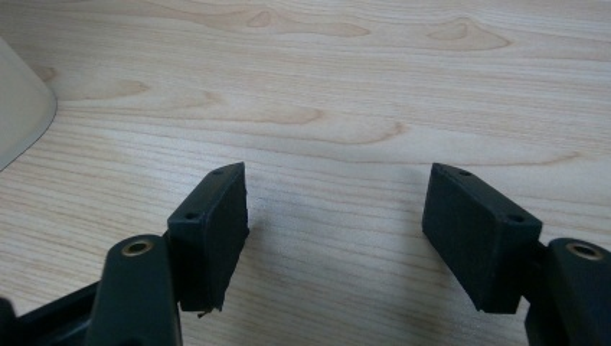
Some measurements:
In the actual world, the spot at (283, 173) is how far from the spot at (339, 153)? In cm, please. About 2.3 cm
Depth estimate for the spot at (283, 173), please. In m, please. About 0.119 m
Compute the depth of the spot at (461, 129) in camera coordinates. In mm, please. About 125 mm
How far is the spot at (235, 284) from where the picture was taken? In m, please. About 0.100 m
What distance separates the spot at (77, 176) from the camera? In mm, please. About 124 mm
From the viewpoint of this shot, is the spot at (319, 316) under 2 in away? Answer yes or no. No
